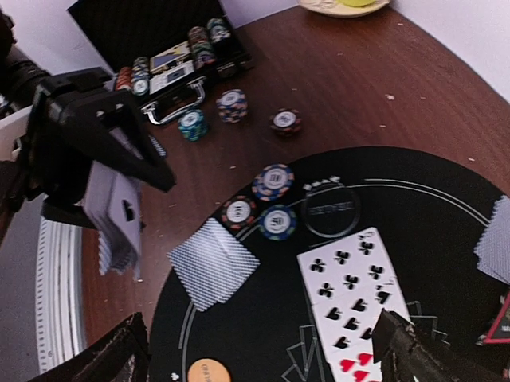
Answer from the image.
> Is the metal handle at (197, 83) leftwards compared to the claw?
Yes.
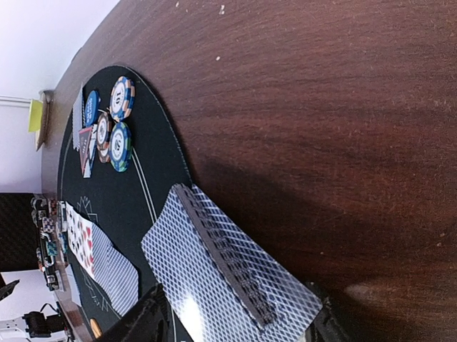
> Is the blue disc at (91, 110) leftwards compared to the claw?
Yes.
